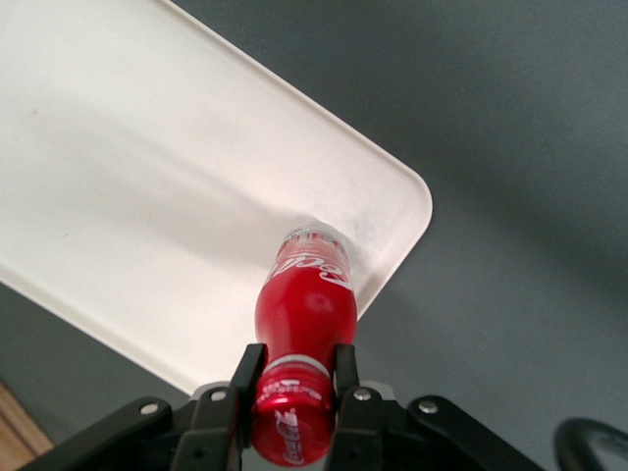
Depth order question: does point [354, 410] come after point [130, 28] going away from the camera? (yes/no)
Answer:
No.
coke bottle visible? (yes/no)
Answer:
Yes.
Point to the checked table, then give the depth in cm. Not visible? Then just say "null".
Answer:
null
